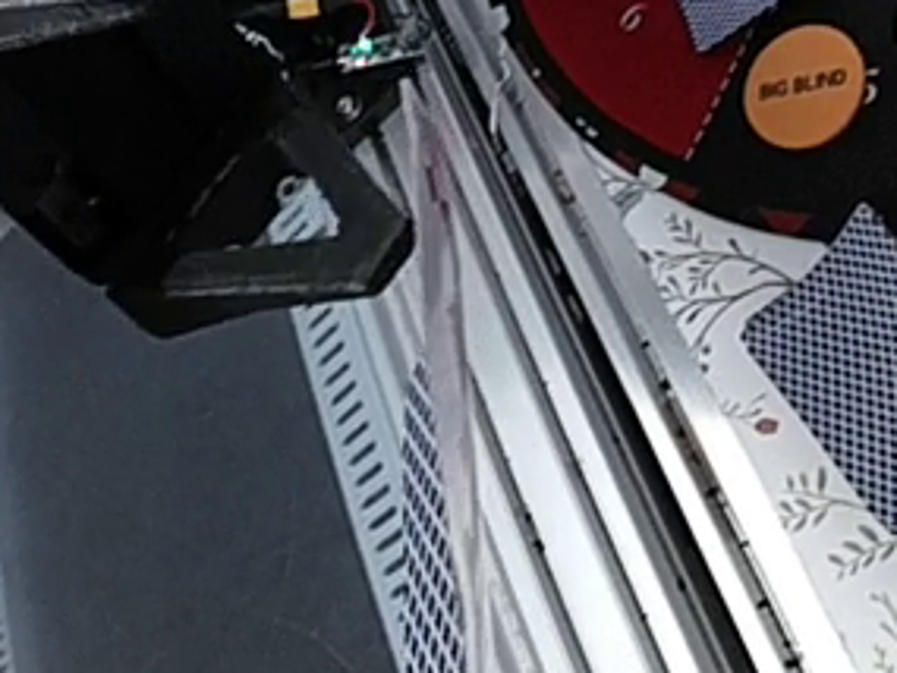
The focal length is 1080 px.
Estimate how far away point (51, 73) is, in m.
0.213
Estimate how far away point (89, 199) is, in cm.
23.1
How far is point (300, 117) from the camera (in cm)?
23.3
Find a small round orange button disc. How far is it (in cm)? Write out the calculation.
Pixel: (807, 86)
Opposite edges: (758, 135), (851, 41)
Size in the image = sqrt((851 - 758)^2 + (135 - 41)^2) = 132 px
Physical size: about 4.9 cm
Distance from the camera = focal length * physical size / size in the image = 1080 * 4.9 / 132 = 40.1 cm
